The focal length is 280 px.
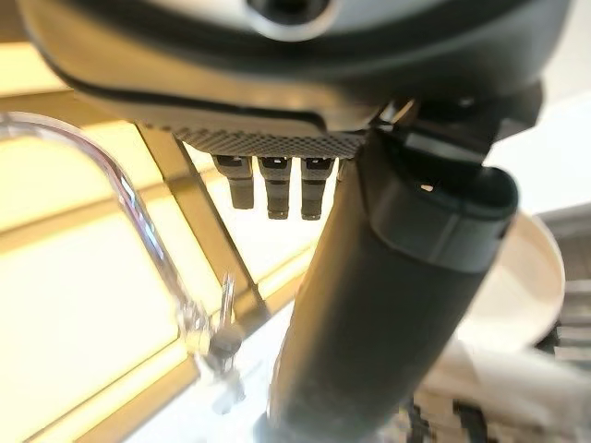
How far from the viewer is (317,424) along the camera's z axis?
0.288 feet

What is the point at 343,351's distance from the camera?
0.234ft

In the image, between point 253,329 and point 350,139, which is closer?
point 350,139

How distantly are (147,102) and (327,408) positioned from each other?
0.295ft

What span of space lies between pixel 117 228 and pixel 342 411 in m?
0.478

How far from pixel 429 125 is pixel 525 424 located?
259 millimetres

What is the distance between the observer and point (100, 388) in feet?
1.312

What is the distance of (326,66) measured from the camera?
0.045m

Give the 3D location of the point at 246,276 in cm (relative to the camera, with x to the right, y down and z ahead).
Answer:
(-11.9, 8.2, 54.2)

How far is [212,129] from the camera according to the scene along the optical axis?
0.223 ft

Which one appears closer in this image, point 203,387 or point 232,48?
point 232,48

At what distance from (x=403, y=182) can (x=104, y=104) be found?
6.0 cm

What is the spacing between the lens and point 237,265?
53.1 cm

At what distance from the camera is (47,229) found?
15.61 inches

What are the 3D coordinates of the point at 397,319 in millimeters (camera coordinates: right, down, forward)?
(20, 19, 62)

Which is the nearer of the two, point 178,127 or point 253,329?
point 178,127

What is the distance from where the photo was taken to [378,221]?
55 mm

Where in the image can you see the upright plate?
[531, 269]
